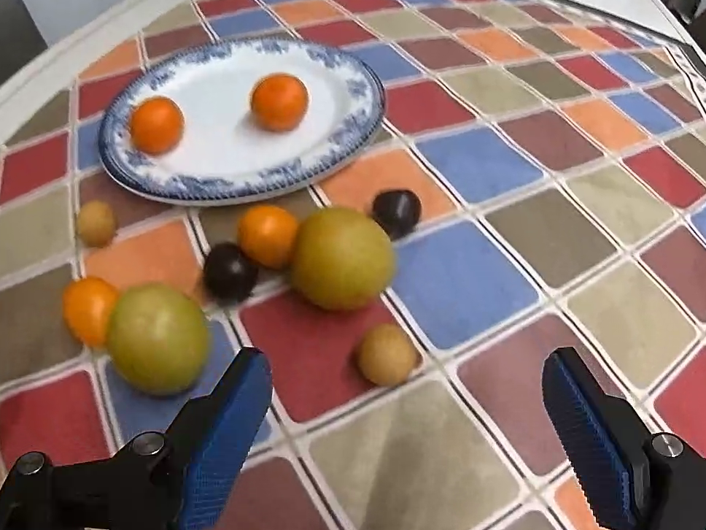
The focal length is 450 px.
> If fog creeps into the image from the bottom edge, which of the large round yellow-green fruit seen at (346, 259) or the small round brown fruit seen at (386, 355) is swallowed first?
the small round brown fruit
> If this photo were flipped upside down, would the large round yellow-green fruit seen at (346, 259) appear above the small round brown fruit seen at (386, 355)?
no
